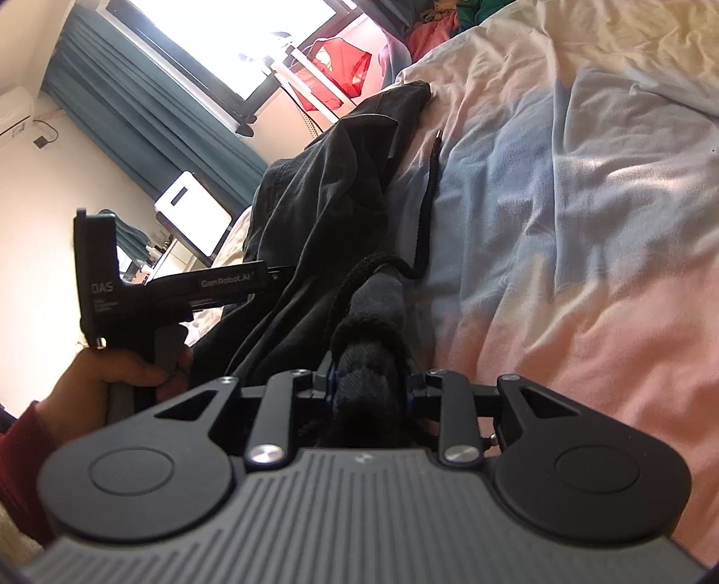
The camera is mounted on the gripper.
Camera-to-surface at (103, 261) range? Relative to the camera, the surface at (103, 261) sits at a depth of 0.175 m.
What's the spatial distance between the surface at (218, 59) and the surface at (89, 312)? Measured in 3D, the distance from the surface at (218, 59) to the surface at (89, 312) is 2.023 m.
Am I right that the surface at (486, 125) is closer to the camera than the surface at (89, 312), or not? No.
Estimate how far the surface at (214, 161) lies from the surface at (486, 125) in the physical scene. The distance separating the surface at (486, 125) and the surface at (214, 161) is roughly 1.829 m.
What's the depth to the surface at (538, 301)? The range from the camera to the surface at (538, 301) is 0.166 m.
